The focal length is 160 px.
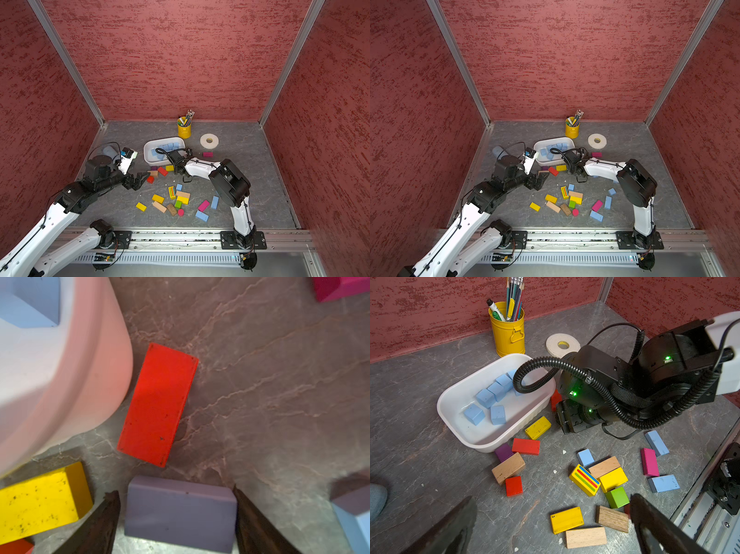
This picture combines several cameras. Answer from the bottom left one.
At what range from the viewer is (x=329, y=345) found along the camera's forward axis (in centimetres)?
10.0

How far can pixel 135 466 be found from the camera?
10.0 cm

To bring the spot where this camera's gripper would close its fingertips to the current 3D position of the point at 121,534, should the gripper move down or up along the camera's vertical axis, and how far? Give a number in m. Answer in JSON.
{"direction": "down", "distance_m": 0.024}

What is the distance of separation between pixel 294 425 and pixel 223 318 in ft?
0.249

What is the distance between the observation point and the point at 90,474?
10.0cm

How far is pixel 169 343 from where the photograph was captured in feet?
0.327

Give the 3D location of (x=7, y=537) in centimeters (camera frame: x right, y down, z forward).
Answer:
(-10.5, 6.8, 8.6)

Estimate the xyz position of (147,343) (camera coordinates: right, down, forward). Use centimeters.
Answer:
(-2.5, -4.4, 9.9)

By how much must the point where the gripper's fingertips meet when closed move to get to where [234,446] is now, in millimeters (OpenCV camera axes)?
(37, -31, 4)

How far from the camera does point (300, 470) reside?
0.329 ft

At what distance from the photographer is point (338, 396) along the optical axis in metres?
0.100

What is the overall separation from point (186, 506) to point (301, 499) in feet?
0.231

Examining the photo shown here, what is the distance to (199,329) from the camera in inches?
3.92

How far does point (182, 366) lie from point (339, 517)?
12.1 centimetres

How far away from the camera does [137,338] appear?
99 millimetres

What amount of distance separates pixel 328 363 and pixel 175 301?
0.100 m

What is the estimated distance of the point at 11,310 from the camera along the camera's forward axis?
7.8 cm

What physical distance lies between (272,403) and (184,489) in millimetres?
71

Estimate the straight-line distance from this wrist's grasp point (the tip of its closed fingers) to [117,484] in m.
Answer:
0.039

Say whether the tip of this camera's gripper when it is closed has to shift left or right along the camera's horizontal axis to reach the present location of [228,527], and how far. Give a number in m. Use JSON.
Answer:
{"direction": "right", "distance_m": 0.030}
